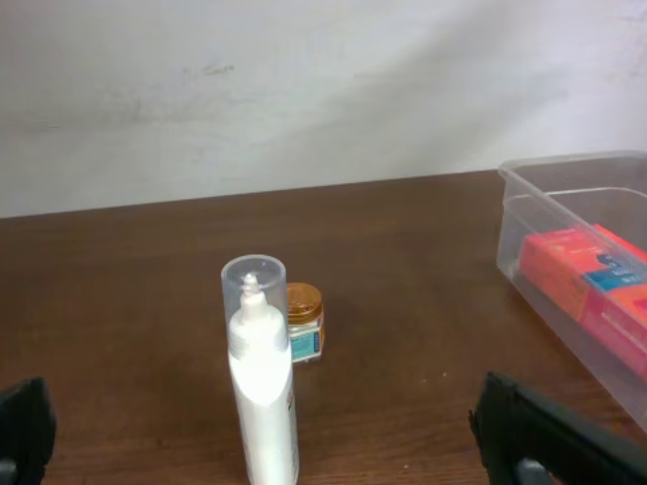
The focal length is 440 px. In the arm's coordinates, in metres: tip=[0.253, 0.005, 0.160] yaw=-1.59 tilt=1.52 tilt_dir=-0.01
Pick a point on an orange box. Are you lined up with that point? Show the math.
Orange box: pixel (642, 322)
Spot straight below the gripper: below the image
Offset right in the image ≈ 0.208 m
Offset up in the image ≈ 0.129 m
Image right, in the arm's axes = (cos(yaw), sin(yaw)) = (cos(-1.59), sin(-1.59)) = (-0.019, -1.000)
Image up, in the arm's axes = (-sin(yaw), cos(yaw)) = (1.000, -0.019)
Move = offset right × image right + offset up × image up = 0.208 × (-0.019, -1.000) + 0.129 × (1.000, -0.019) = (0.125, -0.210) m
Goal = tip + move = (0.253, 0.005) + (0.125, -0.210) = (0.378, -0.205) m
Distance to move = √(0.125² + (-0.210)²) = 0.244 m
Lined up (within 0.02 m)? 0.244 ≥ 0.02, so no
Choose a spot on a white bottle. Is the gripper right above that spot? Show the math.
White bottle: pixel (259, 344)
Spot straight below the gripper: below the image
Offset right in the image ≈ -0.009 m
Offset up in the image ≈ 0.079 m
Image right, in the arm's axes = (cos(yaw), sin(yaw)) = (cos(-1.59), sin(-1.59)) = (-0.019, -1.000)
Image up, in the arm's axes = (-sin(yaw), cos(yaw)) = (1.000, -0.019)
Move = offset right × image right + offset up × image up = -0.009 × (-0.019, -1.000) + 0.079 × (1.000, -0.019) = (0.079, 0.007) m
Goal = tip + move = (0.253, 0.005) + (0.079, 0.007) = (0.332, 0.012) m
Distance to move = √(0.079² + 0.007²) = 0.079 m
Lined up (within 0.02 m)? 0.079 ≥ 0.02, so no
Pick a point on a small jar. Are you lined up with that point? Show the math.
Small jar: pixel (303, 295)
Spot straight below the gripper: below the image
Offset right in the image ≈ 0.016 m
Offset up in the image ≈ 0.192 m
Image right, in the arm's axes = (cos(yaw), sin(yaw)) = (cos(-1.59), sin(-1.59)) = (-0.019, -1.000)
Image up, in the arm's axes = (-sin(yaw), cos(yaw)) = (1.000, -0.019)
Move = offset right × image right + offset up × image up = 0.016 × (-0.019, -1.000) + 0.192 × (1.000, -0.019) = (0.192, -0.020) m
Goal = tip + move = (0.253, 0.005) + (0.192, -0.020) = (0.445, -0.015) m
Distance to move = √(0.192² + (-0.020)²) = 0.193 m
Lined up (within 0.02 m)? 0.193 ≥ 0.02, so no
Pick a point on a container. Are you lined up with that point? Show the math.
Container: pixel (624, 193)
Spot straight below the gripper: below the image
Offset right in the image ≈ 0.315 m
Offset up in the image ≈ 0.299 m
Image right, in the arm's axes = (cos(yaw), sin(yaw)) = (cos(-1.59), sin(-1.59)) = (-0.019, -1.000)
Image up, in the arm's axes = (-sin(yaw), cos(yaw)) = (1.000, -0.019)
Move = offset right × image right + offset up × image up = 0.315 × (-0.019, -1.000) + 0.299 × (1.000, -0.019) = (0.293, -0.321) m
Goal = tip + move = (0.253, 0.005) + (0.293, -0.321) = (0.546, -0.316) m
Distance to move = √(0.293² + (-0.321)²) = 0.435 m
Lined up (within 0.02 m)? 0.435 ≥ 0.02, so no
